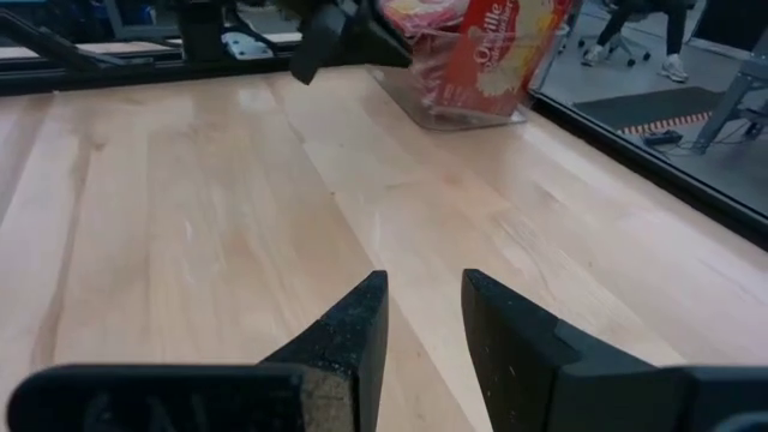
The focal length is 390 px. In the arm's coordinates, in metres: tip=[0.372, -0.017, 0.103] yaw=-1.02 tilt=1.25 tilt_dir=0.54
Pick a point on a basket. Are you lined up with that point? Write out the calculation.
Basket: at (467, 60)
Spot straight below the gripper: below the picture
Offset right in the picture ≈ 0.068 m
Offset up in the picture ≈ 0.317 m
Picture right, in the arm's axes = (cos(yaw), sin(yaw)) = (cos(-1.02), sin(-1.02)) = (0.523, -0.852)
Picture up, in the arm's axes = (-sin(yaw), cos(yaw)) = (0.852, 0.523)
Move = offset right × picture right + offset up × picture up = 0.068 × (0.523, -0.852) + 0.317 × (0.852, 0.523) = (0.306, 0.108) m
New position = tip + move = (0.372, -0.017) + (0.306, 0.108) = (0.678, 0.091) m
Distance to move = √(0.306² + 0.108²) = 0.324 m
Lined up (within 0.02 m)? 0.324 ≥ 0.02, so no
